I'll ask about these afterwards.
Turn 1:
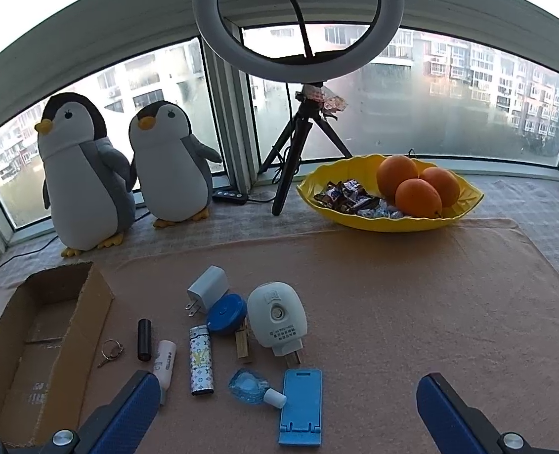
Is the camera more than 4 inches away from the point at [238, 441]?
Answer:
yes
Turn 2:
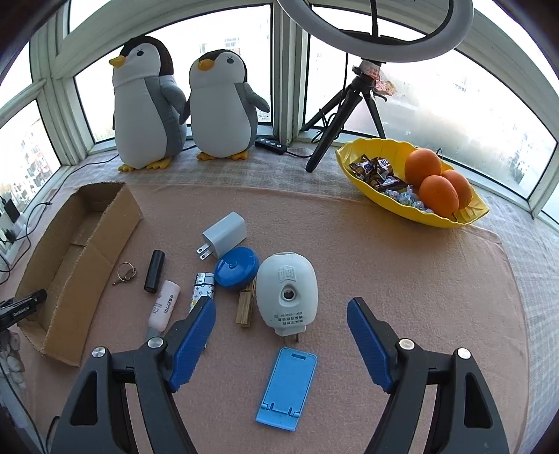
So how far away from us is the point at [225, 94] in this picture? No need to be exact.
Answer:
11 inches
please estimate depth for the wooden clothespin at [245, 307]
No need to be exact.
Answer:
8 inches
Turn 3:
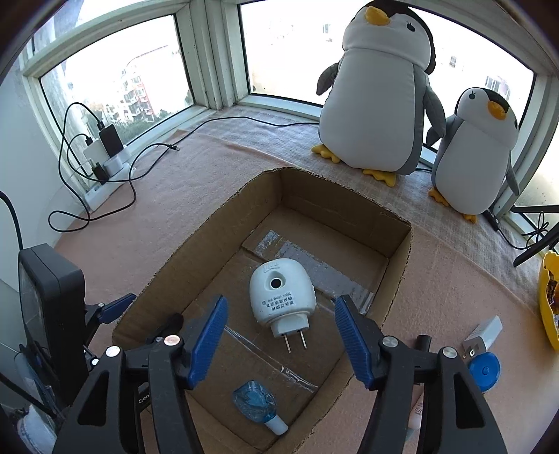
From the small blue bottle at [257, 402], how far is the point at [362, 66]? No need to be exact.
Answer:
15 inches
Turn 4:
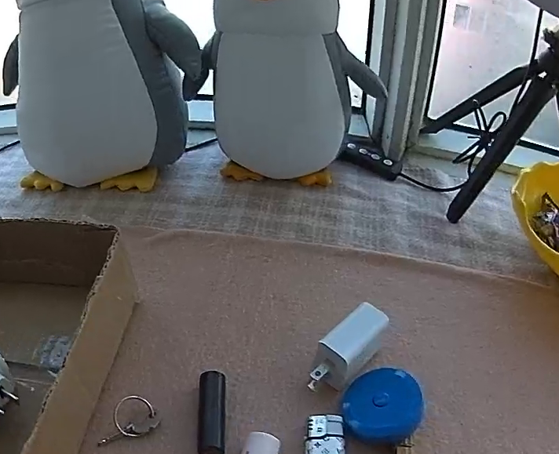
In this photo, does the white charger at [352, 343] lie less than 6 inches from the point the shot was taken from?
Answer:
no
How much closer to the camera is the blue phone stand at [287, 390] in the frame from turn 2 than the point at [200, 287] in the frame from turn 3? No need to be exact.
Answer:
2 inches
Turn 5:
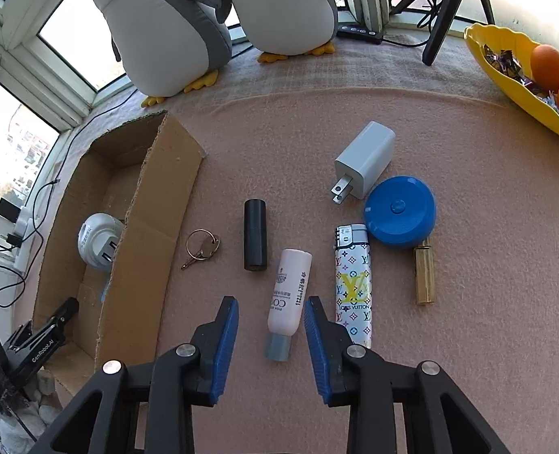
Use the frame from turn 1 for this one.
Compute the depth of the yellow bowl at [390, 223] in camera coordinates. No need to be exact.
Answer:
15 inches
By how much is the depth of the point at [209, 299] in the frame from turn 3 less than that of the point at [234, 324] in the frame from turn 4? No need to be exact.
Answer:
5 inches
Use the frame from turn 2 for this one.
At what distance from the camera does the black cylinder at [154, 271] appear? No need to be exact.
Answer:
9 inches
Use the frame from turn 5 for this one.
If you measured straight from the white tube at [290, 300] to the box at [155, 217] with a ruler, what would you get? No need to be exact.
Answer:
5 inches
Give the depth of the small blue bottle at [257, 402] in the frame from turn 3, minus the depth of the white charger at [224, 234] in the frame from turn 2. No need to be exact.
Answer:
-4 inches
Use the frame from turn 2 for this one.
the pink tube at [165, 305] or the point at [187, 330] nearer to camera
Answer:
the point at [187, 330]
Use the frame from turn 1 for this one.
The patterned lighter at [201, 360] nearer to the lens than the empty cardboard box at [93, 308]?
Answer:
yes
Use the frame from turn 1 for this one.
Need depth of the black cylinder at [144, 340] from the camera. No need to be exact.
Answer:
12 inches
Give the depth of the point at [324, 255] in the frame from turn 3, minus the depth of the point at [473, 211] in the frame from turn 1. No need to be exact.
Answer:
-9 inches
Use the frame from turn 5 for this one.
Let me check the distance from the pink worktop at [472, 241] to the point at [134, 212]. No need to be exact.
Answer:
9 inches
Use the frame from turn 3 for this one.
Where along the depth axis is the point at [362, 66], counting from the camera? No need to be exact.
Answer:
8 inches
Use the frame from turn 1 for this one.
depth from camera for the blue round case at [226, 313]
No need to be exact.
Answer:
12 inches
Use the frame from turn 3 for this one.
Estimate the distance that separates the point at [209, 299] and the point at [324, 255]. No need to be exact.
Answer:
5 inches
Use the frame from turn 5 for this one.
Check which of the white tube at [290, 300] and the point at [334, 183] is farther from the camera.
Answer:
the point at [334, 183]
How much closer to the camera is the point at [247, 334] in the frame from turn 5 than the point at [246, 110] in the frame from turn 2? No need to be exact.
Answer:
6 inches
